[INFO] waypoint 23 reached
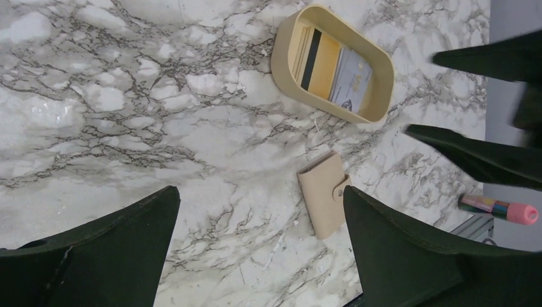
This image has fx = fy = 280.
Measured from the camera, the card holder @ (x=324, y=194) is 37.6 cm away.
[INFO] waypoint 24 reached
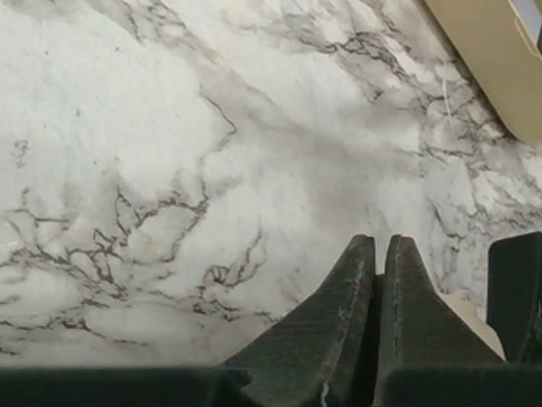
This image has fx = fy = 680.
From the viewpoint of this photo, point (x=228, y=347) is 21.6 cm away.
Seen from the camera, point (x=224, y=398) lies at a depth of 3.7 cm.
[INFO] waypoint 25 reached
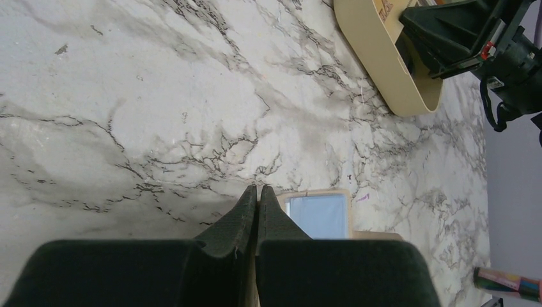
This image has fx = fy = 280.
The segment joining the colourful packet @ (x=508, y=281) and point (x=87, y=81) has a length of 69.7 cm.
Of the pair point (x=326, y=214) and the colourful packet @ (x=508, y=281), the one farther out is the colourful packet @ (x=508, y=281).
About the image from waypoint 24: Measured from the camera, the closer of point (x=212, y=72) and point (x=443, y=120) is point (x=212, y=72).
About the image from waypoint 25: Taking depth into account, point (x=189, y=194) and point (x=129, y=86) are 6.8 cm apart.
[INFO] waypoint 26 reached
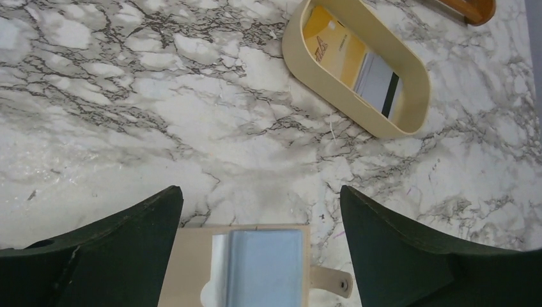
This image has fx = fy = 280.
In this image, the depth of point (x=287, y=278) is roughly 26.4 cm.
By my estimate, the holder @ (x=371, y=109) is 28.2 cm from the camera.
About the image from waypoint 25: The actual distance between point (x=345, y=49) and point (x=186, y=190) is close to 22.1 cm.
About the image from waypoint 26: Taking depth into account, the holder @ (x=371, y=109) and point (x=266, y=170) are 12.4 cm apart.
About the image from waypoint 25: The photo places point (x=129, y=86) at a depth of 14.7 cm.
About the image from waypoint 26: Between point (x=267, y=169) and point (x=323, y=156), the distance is 6.9 cm.
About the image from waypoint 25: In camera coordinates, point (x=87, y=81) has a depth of 13.4 cm.
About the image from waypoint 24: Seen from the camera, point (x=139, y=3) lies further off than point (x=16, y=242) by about 3.1 cm.
